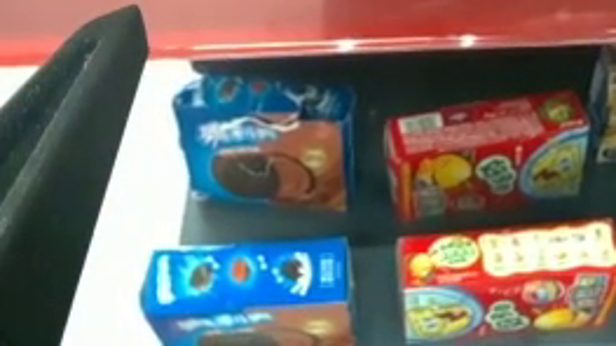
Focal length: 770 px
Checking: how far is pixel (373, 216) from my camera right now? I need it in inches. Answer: about 22.8 in
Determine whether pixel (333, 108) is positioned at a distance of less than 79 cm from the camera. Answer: yes
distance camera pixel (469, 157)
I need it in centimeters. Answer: about 52.8 cm
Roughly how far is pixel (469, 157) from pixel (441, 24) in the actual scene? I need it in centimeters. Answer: about 30.8 cm
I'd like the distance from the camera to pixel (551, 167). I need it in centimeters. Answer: about 54.1 cm
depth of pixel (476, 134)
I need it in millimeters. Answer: about 523 mm
